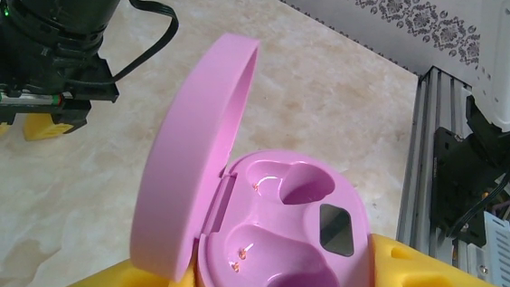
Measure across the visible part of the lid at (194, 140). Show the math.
True size ≈ 5.1 cm
Edges: (146, 270), (234, 34)
Apparent size = sqrt((234 - 146)^2 + (270 - 34)^2) = 252 px
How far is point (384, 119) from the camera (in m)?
0.538
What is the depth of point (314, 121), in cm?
47.6
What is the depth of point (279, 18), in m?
0.641
